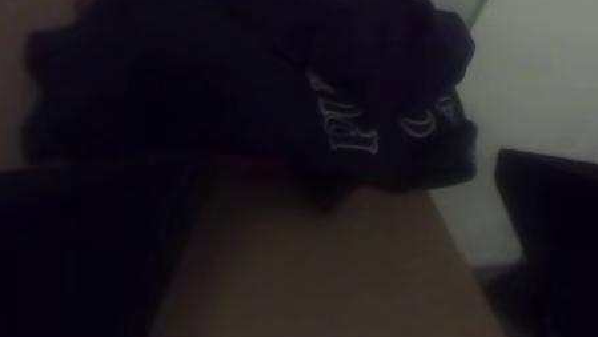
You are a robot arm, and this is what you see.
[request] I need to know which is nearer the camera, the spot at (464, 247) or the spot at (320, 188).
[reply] the spot at (320, 188)
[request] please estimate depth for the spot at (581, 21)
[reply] 78.7 cm
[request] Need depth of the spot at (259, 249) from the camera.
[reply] 25.5 cm
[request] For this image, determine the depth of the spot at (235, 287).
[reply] 23.1 cm
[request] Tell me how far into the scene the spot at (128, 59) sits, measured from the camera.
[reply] 23.1 cm
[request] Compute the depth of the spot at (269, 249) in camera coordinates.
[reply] 25.8 cm
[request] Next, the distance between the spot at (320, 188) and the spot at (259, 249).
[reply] 5.5 cm
